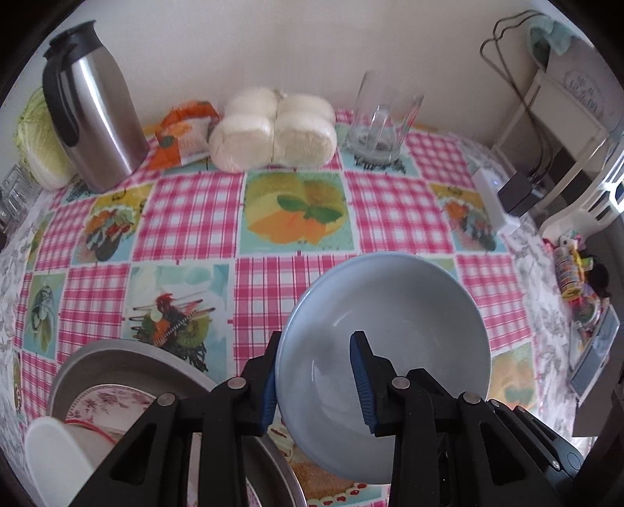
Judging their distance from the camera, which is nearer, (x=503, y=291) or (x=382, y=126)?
(x=382, y=126)

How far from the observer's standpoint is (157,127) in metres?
0.31

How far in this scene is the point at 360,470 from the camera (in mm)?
86

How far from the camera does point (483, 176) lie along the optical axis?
0.30 meters

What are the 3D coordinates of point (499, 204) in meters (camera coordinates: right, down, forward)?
(0.280, -0.107, 0.275)

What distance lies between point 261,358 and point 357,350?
0.04m

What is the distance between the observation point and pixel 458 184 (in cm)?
31.7

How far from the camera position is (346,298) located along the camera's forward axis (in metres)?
0.13

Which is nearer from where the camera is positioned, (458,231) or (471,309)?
(471,309)

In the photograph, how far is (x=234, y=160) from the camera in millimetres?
242

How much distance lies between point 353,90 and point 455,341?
0.45 meters

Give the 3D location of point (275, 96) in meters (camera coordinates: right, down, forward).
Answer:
(-0.053, -0.235, 0.249)

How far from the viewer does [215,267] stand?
0.709 ft

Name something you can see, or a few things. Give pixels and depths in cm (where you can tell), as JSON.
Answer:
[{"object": "glass mug", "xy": [382, 124]}, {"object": "steel thermos", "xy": [93, 109]}, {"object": "steel basin", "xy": [116, 358]}, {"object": "orange packet", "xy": [183, 132], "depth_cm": 23.6}, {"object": "pale blue bowl", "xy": [390, 323], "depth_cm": 14.0}, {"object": "floral plate", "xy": [105, 401]}]

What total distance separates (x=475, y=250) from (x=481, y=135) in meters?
0.41

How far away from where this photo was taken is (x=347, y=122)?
1.131 feet

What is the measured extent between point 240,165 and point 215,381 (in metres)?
0.23

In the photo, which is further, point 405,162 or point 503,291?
point 405,162
